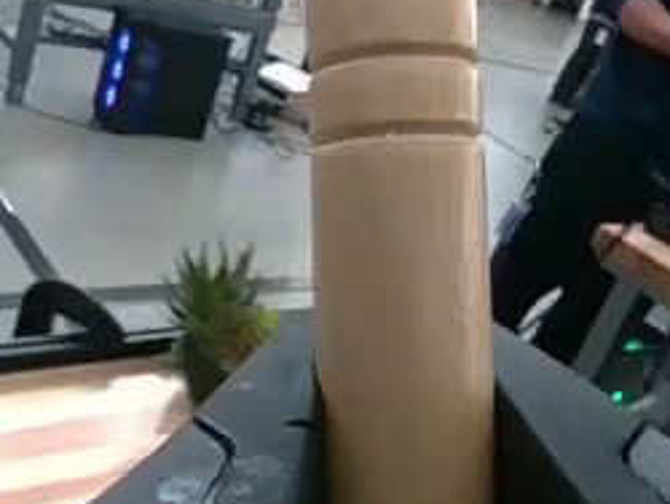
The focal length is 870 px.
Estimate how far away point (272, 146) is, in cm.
418.4
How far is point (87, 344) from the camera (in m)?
0.750
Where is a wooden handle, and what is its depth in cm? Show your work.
Location: (397, 210)
Opposite edges: (315, 274), (486, 267)
Size in the image = √((486 - 315)² + (274 - 267)²) = 171 px
Actual size ≈ 1.7 cm
Depth = focal length · actual size / size in the image = 870 · 1.7 / 171 = 8.6 cm
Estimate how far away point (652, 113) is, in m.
1.745
